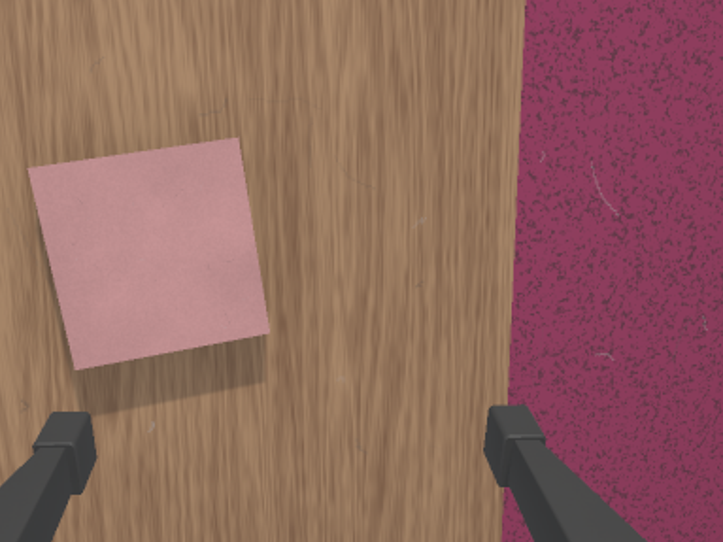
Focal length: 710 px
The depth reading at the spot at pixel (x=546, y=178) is 229 mm.
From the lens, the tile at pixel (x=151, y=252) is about 190 mm away.
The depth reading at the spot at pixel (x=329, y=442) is 221 mm.
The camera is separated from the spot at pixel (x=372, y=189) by 214 mm.
